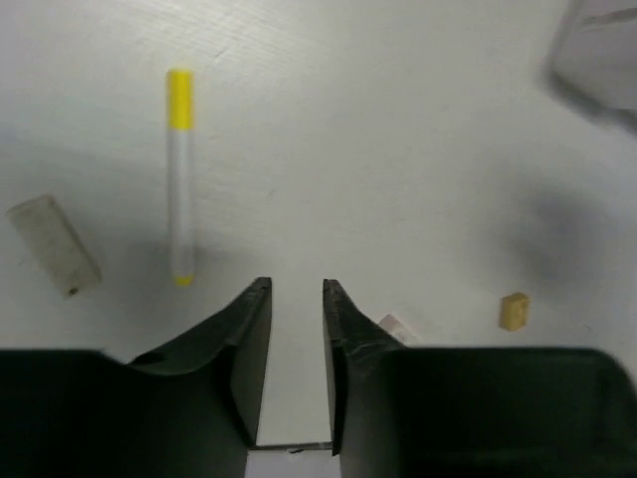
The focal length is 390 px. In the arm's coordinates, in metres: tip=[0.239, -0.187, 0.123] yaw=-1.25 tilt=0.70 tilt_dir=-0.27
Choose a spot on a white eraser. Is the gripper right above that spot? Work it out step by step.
White eraser: pixel (398, 327)
Where the gripper would land: (228, 219)
Error right in the picture: about 0.134 m
Error up in the picture: about -0.107 m
Picture right, in the arm's axes = (cos(yaw), sin(yaw)) = (cos(-1.25), sin(-1.25)) = (0.315, -0.949)
Picture up, in the arm's axes = (-sin(yaw), cos(yaw)) = (0.949, 0.315)
Move = error right * picture right + error up * picture up = 0.134 * (0.315, -0.949) + (-0.107) * (0.949, 0.315) = (-0.059, -0.161) m
Goal = tip + move = (0.239, -0.187) + (-0.059, -0.161) = (0.180, -0.348) m
Distance to move = sqrt((-0.059)^2 + (-0.161)^2) = 0.171 m
Lined up (within 0.02 m)? 0.171 >= 0.02, so no
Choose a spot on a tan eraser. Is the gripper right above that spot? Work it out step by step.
Tan eraser: pixel (514, 311)
Where the gripper would land: (228, 219)
Error right in the picture: about 0.258 m
Error up in the picture: about -0.113 m
Picture right, in the arm's axes = (cos(yaw), sin(yaw)) = (cos(-1.25), sin(-1.25)) = (0.315, -0.949)
Picture up, in the arm's axes = (-sin(yaw), cos(yaw)) = (0.949, 0.315)
Move = error right * picture right + error up * picture up = 0.258 * (0.315, -0.949) + (-0.113) * (0.949, 0.315) = (-0.026, -0.280) m
Goal = tip + move = (0.239, -0.187) + (-0.026, -0.280) = (0.213, -0.467) m
Distance to move = sqrt((-0.026)^2 + (-0.280)^2) = 0.281 m
Lined up (within 0.02 m)? 0.281 >= 0.02, so no
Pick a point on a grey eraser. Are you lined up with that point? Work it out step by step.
Grey eraser: pixel (55, 244)
Where the gripper would land: (228, 219)
Error right in the picture: about -0.093 m
Error up in the picture: about -0.002 m
Picture right, in the arm's axes = (cos(yaw), sin(yaw)) = (cos(-1.25), sin(-1.25)) = (0.315, -0.949)
Picture up, in the arm's axes = (-sin(yaw), cos(yaw)) = (0.949, 0.315)
Move = error right * picture right + error up * picture up = -0.093 * (0.315, -0.949) + (-0.002) * (0.949, 0.315) = (-0.031, 0.088) m
Goal = tip + move = (0.239, -0.187) + (-0.031, 0.088) = (0.208, -0.099) m
Distance to move = sqrt((-0.031)^2 + 0.088^2) = 0.093 m
Lined up (within 0.02 m)? 0.093 >= 0.02, so no
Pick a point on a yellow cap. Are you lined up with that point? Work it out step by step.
Yellow cap: pixel (180, 100)
Where the gripper would land: (228, 219)
Error right in the picture: about -0.023 m
Error up in the picture: about 0.070 m
Picture right, in the arm's axes = (cos(yaw), sin(yaw)) = (cos(-1.25), sin(-1.25)) = (0.315, -0.949)
Picture up, in the arm's axes = (-sin(yaw), cos(yaw)) = (0.949, 0.315)
Move = error right * picture right + error up * picture up = -0.023 * (0.315, -0.949) + 0.070 * (0.949, 0.315) = (0.059, 0.044) m
Goal = tip + move = (0.239, -0.187) + (0.059, 0.044) = (0.298, -0.143) m
Distance to move = sqrt(0.059^2 + 0.044^2) = 0.074 m
Lined up (within 0.02 m)? 0.074 >= 0.02, so no
